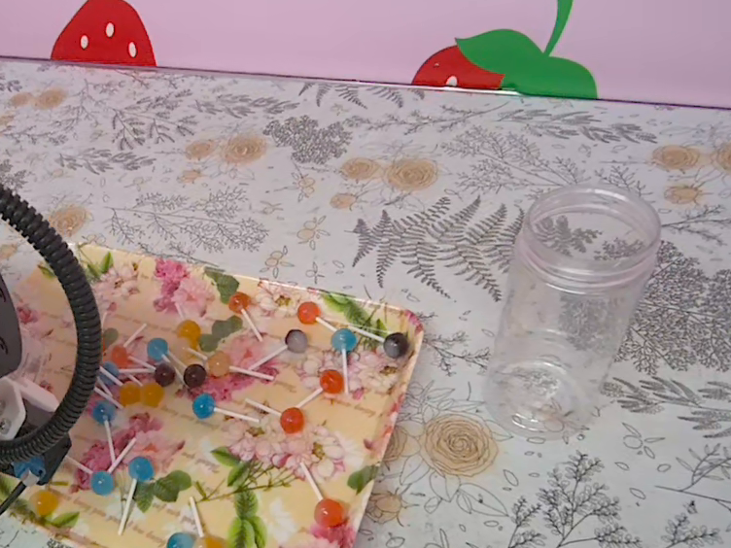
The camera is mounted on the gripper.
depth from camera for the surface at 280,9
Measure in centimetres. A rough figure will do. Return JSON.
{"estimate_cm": 68}

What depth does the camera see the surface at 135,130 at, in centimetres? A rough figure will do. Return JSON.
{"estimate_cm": 64}

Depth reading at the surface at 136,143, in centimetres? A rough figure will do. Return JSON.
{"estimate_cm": 62}

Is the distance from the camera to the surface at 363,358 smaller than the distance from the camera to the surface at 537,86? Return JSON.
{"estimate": true}

